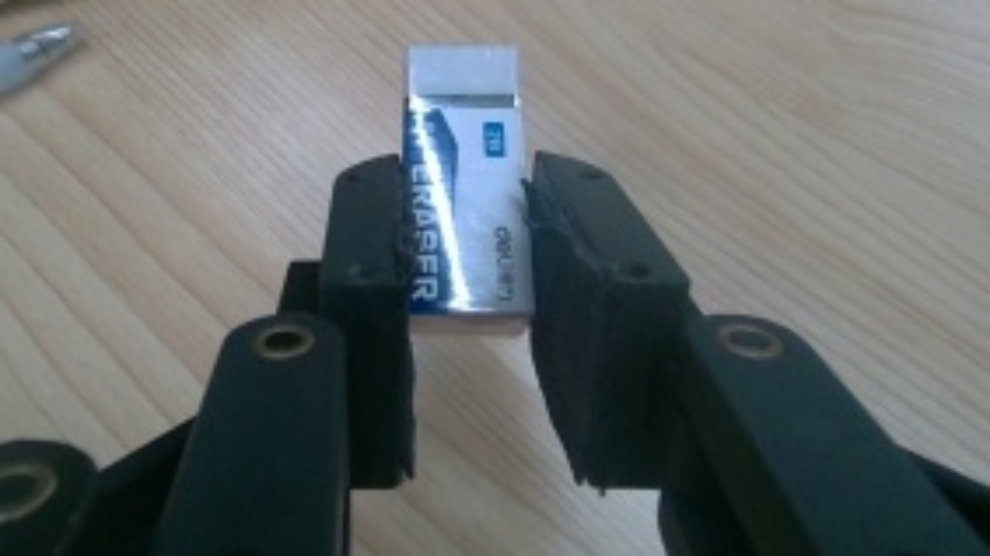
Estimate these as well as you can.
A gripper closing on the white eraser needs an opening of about 1.4 centimeters.
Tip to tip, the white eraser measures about 3.5 centimeters.
